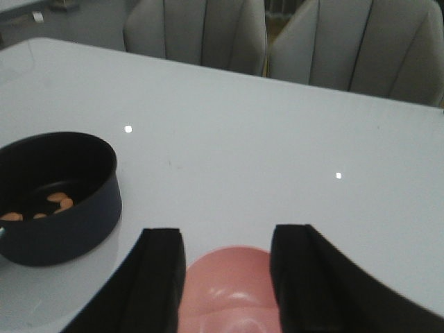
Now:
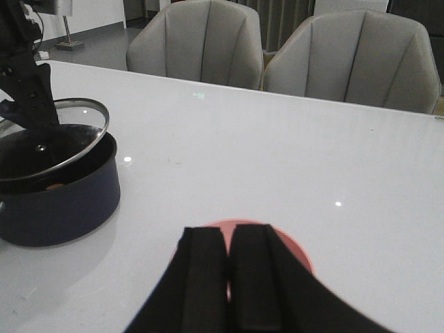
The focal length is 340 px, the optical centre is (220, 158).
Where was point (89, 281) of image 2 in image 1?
hidden
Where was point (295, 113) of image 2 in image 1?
[299, 104]
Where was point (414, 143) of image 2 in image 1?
[420, 141]
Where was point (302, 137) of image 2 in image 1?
[306, 133]
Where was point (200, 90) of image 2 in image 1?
[201, 76]
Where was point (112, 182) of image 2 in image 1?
[112, 198]
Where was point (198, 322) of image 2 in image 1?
on the gripper
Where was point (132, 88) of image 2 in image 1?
[131, 73]
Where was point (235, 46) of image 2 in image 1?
[237, 22]
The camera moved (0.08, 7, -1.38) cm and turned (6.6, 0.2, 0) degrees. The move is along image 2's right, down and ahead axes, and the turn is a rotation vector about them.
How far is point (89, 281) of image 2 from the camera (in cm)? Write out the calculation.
In image 1: hidden, so can't triangulate
Depth by eye ≈ 37.5 cm
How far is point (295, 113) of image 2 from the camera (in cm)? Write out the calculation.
In image 1: (299, 104)
Lens distortion: small
With the camera's turn undone = (299, 104) rotated by (-6.6, -0.2, 0) degrees = (297, 144)
Disparity in y = 144 - 113 = 31 px
Pixels from centre = 144 - 158 = -14 px
Depth = (focal length · move down - pixels from centre · move ahead) / disparity = (340 · 7 - (-14) · (-1.38)) / 31 = (2380 - 19.32) / 31 = 2360.68 / 31 = 76.2 cm
